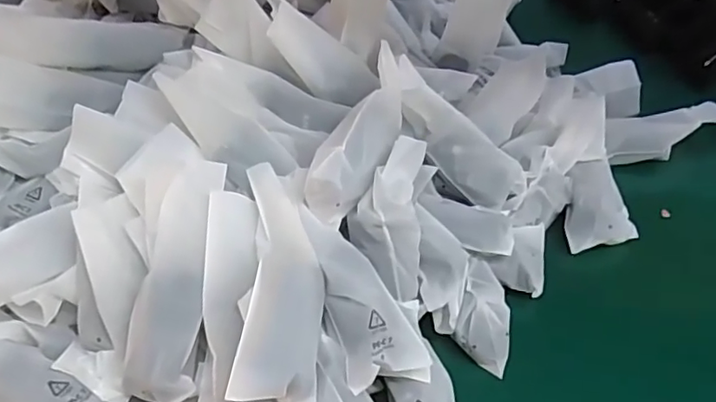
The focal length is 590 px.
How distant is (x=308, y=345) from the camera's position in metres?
0.343

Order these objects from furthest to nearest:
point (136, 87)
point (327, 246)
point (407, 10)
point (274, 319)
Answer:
point (407, 10) > point (136, 87) > point (327, 246) > point (274, 319)

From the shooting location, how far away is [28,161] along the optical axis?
1.440 ft

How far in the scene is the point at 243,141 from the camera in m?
0.416

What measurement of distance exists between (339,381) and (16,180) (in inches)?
11.46

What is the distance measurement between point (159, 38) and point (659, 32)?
1.717 ft

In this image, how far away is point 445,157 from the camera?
44.9 cm

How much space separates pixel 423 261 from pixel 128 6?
359 millimetres

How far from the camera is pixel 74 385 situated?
36.1 centimetres

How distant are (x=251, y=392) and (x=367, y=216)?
130 millimetres

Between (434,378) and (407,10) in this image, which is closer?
(434,378)

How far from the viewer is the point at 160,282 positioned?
0.361 meters

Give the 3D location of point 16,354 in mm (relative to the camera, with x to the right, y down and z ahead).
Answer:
(-211, 95, 365)

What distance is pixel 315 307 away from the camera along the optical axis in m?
0.355

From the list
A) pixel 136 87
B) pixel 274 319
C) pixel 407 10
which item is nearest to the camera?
pixel 274 319

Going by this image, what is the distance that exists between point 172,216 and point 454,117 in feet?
0.700

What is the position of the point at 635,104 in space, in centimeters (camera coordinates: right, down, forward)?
(27.3, -9.5, 58.0)

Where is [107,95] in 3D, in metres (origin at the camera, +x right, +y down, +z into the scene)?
(-0.196, -0.082, 0.463)

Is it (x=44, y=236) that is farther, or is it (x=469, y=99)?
(x=469, y=99)

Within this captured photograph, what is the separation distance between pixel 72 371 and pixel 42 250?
0.262 feet

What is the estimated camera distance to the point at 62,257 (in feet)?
1.276

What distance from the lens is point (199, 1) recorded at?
0.462 meters
